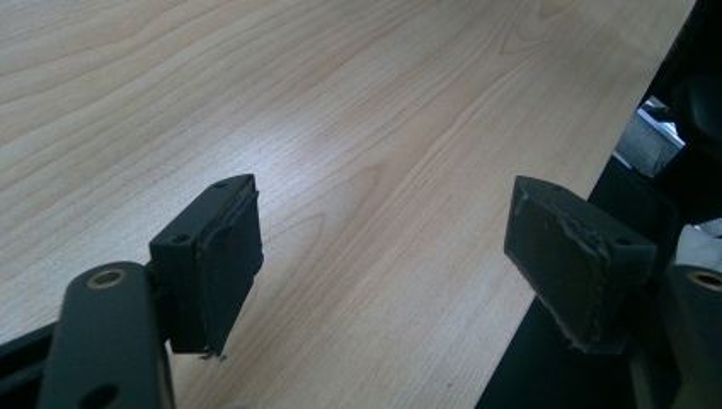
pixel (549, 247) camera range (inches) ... 3.5
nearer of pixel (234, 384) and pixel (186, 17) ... pixel (234, 384)
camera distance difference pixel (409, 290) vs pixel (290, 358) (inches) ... 1.0
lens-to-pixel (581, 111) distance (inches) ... 10.0
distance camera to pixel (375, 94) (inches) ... 7.9
